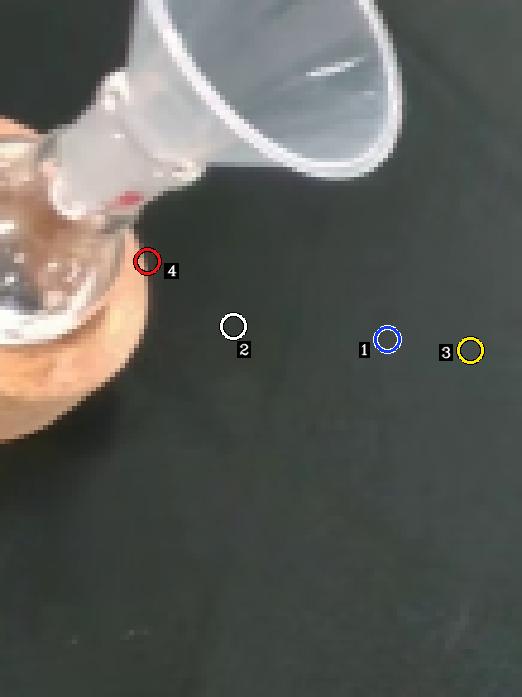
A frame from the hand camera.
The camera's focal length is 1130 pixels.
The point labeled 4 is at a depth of 352 millimeters.
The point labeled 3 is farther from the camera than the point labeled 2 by 80 millimeters.
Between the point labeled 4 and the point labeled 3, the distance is 153 millimeters.
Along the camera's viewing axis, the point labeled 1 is 414 millimeters out.
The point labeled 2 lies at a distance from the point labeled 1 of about 74 millimeters.
